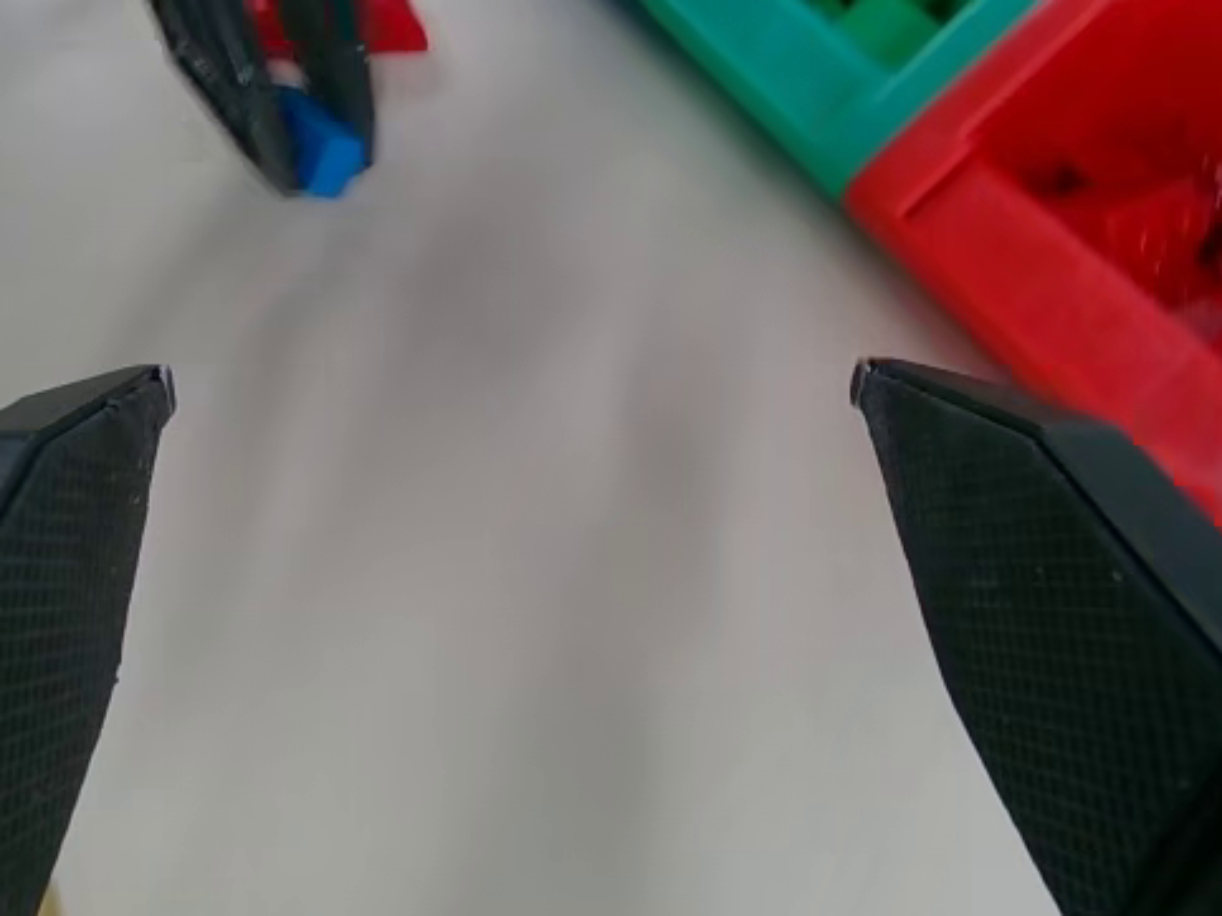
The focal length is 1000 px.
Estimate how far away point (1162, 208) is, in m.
0.22
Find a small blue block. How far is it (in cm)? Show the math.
Pixel: (330, 153)
Opposite edges: (317, 105), (340, 195)
Size in the image = √((340 - 317)² + (195 - 105)²) = 93 px
True size ≈ 2.3 cm
Depth = focal length × true size / size in the image = 1000 × 2.3 / 93 = 24.7 cm
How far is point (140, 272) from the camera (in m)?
0.23
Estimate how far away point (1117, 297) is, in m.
0.20
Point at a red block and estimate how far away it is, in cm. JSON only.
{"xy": [1079, 69], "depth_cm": 22.4}
